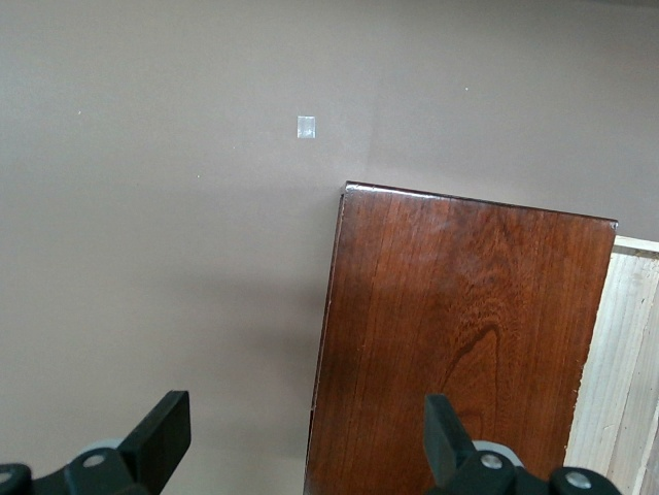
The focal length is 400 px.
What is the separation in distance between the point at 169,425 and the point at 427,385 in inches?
11.87

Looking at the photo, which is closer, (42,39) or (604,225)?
(604,225)

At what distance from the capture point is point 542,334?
381 mm

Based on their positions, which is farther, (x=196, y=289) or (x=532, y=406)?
(x=196, y=289)

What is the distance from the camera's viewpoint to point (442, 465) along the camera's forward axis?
0.125 metres

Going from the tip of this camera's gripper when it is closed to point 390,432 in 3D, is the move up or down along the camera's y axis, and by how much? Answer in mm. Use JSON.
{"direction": "down", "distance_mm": 115}

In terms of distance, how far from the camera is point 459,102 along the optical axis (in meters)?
0.555

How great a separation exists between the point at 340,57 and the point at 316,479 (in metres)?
0.516

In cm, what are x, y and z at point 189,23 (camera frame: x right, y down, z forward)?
(-19.4, -31.0, 53.7)

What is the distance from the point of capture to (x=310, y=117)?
0.555 metres

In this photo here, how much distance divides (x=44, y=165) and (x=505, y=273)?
614 millimetres

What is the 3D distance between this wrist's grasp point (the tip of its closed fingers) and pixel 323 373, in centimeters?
22.5

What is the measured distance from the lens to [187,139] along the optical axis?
1.825 ft

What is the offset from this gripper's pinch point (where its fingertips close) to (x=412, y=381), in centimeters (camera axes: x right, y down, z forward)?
(8.7, 6.2, 22.0)

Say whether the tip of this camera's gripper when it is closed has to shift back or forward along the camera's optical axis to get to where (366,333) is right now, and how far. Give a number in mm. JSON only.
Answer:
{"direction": "forward", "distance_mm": 214}

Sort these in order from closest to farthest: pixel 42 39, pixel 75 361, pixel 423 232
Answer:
pixel 423 232, pixel 42 39, pixel 75 361

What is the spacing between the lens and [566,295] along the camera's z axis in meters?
0.376

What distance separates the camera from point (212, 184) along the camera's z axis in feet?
1.853

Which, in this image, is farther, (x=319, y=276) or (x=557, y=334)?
(x=319, y=276)

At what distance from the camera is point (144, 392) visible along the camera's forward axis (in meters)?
0.601

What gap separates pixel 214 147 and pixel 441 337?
1.295 ft

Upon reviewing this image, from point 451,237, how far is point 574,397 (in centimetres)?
20.3

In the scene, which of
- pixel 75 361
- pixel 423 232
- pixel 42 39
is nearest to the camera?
pixel 423 232

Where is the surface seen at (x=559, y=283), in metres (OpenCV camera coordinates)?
(0.215, 0.029, 0.375)

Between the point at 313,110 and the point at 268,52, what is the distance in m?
0.099

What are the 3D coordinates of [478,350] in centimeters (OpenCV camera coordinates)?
(14.0, 9.4, 38.2)

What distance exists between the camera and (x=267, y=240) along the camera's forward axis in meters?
0.576
